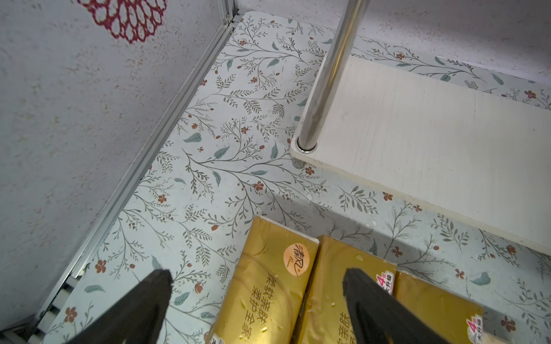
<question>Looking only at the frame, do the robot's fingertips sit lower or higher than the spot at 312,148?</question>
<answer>lower</answer>
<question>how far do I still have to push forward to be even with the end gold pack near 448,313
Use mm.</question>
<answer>approx. 50mm</answer>
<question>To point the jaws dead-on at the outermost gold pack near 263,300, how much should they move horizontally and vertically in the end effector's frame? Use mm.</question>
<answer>right 1mm, then down 115mm</answer>
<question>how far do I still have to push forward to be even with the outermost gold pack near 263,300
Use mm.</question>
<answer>approx. 59mm</answer>
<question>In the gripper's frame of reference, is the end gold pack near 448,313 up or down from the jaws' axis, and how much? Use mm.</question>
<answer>down 119mm</answer>
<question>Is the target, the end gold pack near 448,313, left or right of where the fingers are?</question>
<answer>right</answer>
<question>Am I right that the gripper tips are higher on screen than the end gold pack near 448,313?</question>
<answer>yes</answer>
